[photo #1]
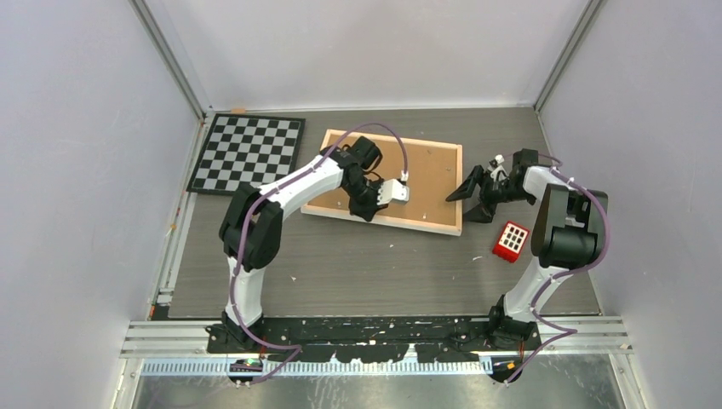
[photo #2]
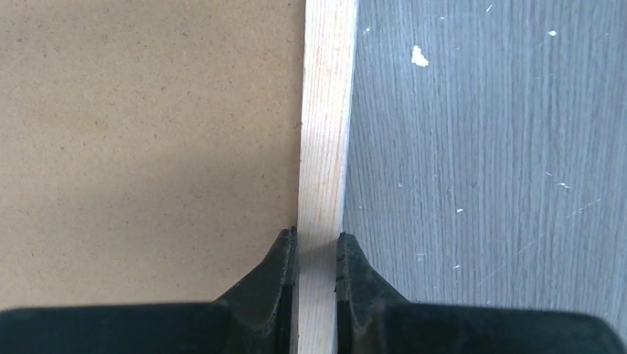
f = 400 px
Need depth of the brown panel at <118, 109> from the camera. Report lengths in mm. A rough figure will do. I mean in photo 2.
182 mm.
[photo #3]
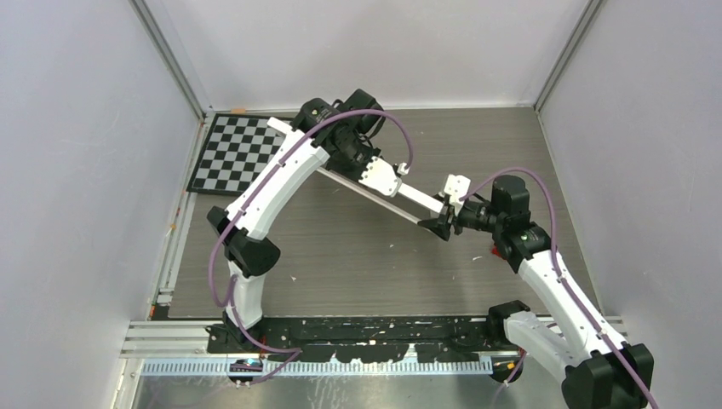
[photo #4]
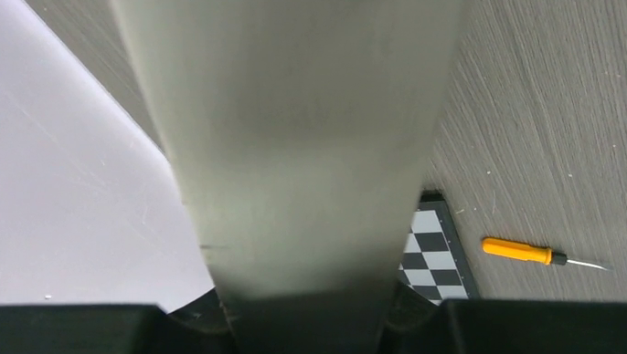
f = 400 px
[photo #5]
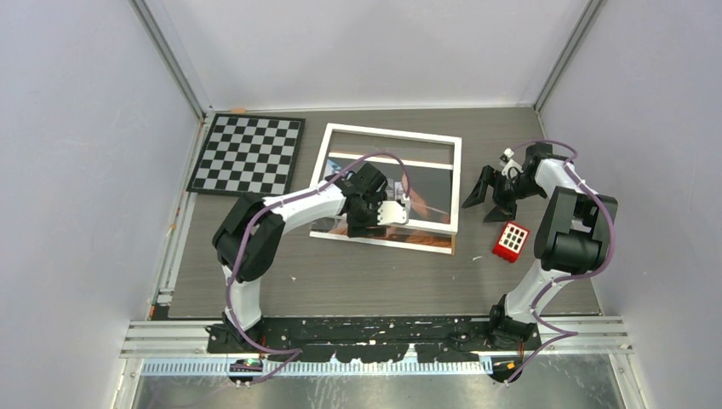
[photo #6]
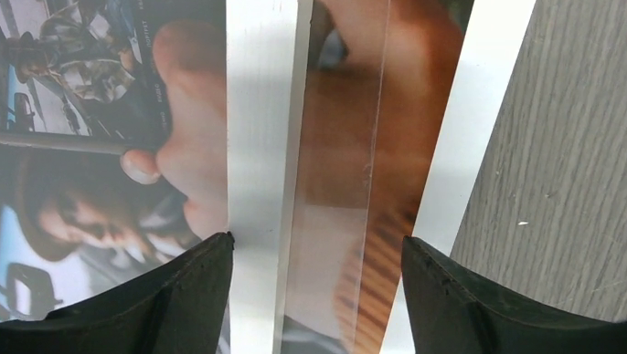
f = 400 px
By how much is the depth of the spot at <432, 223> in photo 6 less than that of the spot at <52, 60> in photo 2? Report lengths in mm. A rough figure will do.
27 mm.
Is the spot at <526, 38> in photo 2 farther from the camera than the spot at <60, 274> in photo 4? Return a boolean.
False
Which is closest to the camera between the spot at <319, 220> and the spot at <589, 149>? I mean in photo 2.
The spot at <319, 220>.
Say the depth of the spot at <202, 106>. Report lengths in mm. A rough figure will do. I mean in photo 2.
182 mm.
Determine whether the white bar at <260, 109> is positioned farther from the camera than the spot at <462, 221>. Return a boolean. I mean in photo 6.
False
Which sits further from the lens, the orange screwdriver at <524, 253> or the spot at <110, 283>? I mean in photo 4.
The spot at <110, 283>.
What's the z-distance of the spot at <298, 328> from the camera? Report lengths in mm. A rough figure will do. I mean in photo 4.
68 mm.
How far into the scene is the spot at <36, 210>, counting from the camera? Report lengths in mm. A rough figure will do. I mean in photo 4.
468 mm.
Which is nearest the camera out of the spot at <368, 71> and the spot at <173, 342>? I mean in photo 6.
The spot at <173, 342>.
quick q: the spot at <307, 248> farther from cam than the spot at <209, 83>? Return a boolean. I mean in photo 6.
True
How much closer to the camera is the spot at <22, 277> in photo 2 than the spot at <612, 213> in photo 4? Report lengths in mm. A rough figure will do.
177 mm.
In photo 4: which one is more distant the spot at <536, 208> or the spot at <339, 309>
The spot at <536, 208>.
